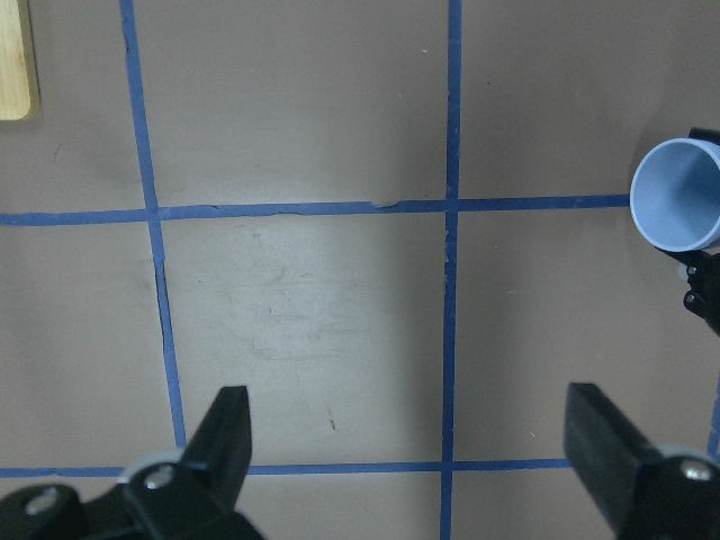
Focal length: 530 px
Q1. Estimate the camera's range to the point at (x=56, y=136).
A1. 40.2 cm from the camera.

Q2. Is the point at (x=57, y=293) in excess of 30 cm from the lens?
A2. Yes

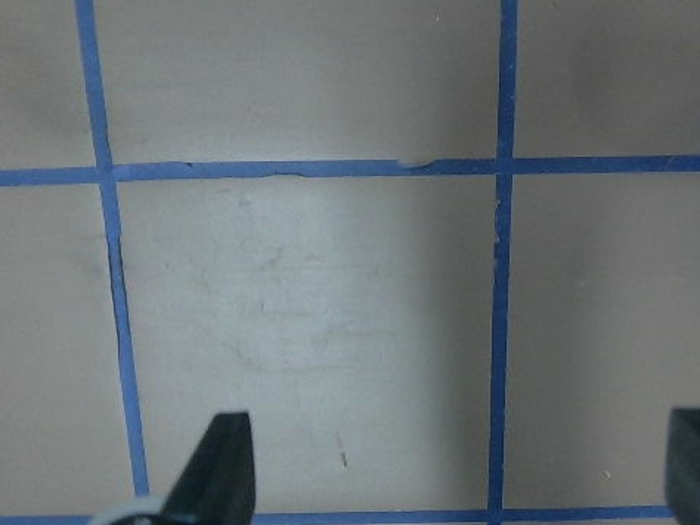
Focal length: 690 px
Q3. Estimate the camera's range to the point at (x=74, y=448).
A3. 47.2 cm from the camera.

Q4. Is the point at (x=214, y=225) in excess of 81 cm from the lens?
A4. No

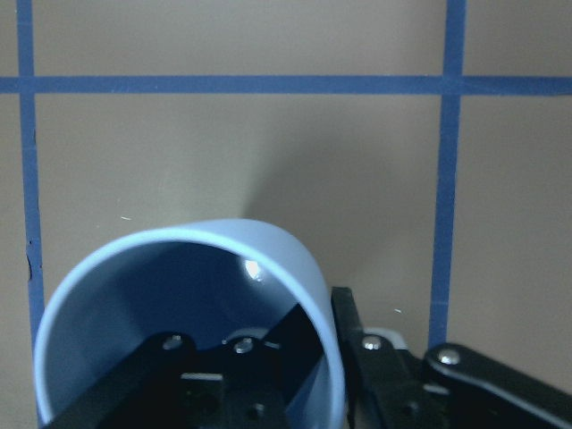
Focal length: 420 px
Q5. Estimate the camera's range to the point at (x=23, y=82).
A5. 24.0 cm from the camera.

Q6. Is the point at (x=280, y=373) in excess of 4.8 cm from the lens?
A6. Yes

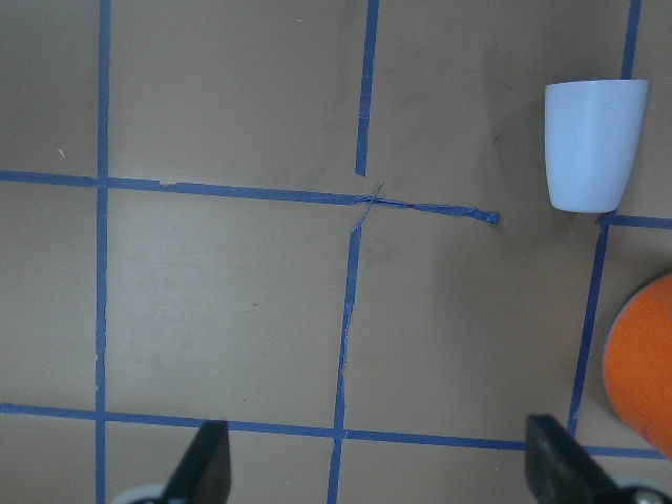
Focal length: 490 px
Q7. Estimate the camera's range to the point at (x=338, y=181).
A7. 46.3 cm from the camera.

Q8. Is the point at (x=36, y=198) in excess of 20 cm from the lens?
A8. Yes

